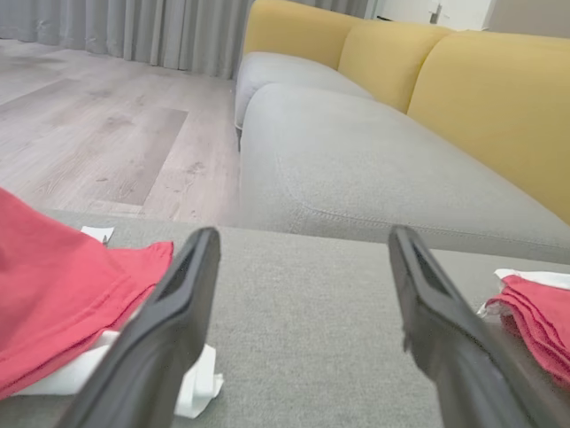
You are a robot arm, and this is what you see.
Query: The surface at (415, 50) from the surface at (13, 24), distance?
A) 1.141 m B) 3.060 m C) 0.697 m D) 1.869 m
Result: B
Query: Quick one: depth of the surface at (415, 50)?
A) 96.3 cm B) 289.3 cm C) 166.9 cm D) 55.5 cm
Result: C
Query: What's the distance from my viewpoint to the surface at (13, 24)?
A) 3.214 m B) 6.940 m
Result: A
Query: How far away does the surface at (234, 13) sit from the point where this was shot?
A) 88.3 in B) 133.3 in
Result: B
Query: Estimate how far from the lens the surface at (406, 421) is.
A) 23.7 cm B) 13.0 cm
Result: A
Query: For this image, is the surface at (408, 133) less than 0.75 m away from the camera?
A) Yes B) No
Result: B
